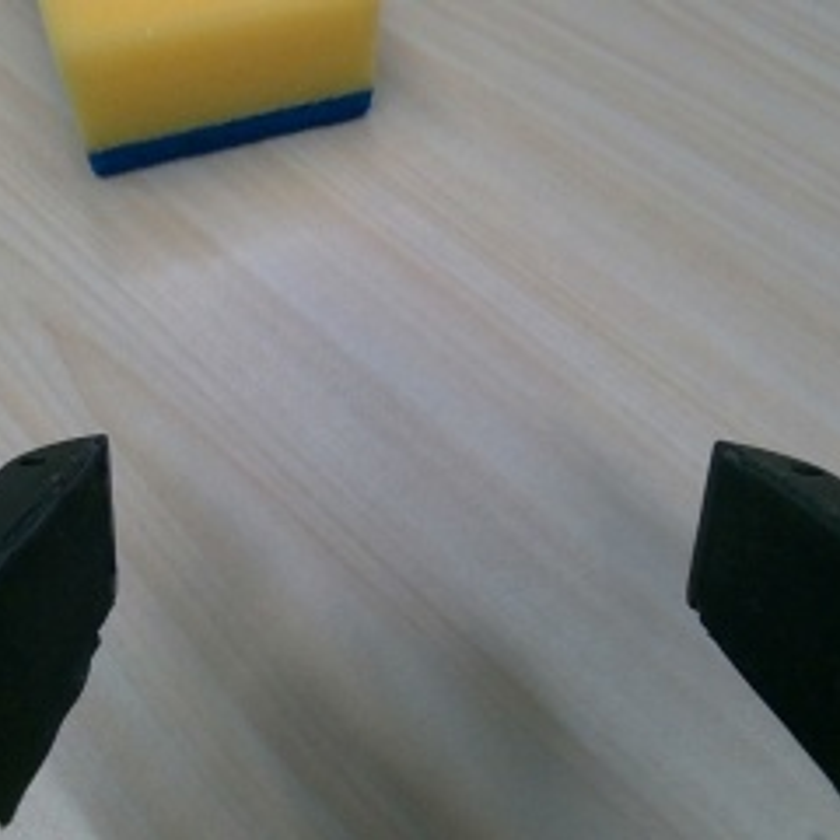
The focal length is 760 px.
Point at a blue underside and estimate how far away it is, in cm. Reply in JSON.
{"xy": [327, 113], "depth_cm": 18.1}
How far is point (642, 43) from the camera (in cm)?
20.2
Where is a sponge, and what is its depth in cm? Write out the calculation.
Position in the image: (197, 78)
Edge pixels: (68, 87), (372, 87)
Apparent size = 372 − 68 = 304 px
Real size ≈ 6.8 cm
Depth = focal length × real size ÷ apparent size = 760 × 6.8 ÷ 304 = 17.0 cm
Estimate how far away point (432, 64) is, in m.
0.20
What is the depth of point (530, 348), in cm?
15.9
